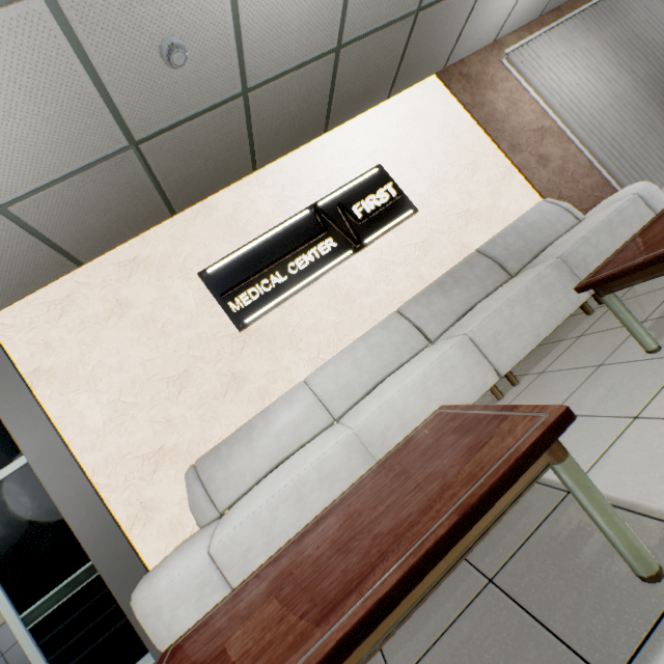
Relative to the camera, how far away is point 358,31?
9.84ft

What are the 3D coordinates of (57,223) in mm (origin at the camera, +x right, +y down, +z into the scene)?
(-2215, -875, 2680)

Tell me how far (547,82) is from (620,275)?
175 inches

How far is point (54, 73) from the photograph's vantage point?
6.14 ft

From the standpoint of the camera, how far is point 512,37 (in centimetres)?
479

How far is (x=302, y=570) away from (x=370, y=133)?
4432 mm

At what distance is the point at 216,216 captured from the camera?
358 cm

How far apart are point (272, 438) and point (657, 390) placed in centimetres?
256

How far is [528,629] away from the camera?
1050mm

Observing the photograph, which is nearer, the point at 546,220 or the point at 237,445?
the point at 237,445

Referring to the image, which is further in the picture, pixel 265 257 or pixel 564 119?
pixel 564 119

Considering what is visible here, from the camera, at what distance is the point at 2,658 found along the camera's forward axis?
4.56 meters

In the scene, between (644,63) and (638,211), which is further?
(644,63)

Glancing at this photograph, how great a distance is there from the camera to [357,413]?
2648 mm

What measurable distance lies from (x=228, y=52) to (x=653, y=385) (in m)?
3.36

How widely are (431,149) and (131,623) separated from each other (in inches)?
226

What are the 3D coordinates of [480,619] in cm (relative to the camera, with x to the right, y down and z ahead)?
(53, 102, 118)

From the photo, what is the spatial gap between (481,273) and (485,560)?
9.40ft

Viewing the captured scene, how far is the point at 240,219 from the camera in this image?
3.61 meters

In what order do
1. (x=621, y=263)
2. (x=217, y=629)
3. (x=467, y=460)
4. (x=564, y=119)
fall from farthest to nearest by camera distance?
(x=564, y=119)
(x=621, y=263)
(x=217, y=629)
(x=467, y=460)

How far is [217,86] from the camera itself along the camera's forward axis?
2570 millimetres

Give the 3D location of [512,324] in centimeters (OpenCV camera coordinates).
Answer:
(150, -6, 277)

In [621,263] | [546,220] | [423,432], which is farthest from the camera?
[546,220]
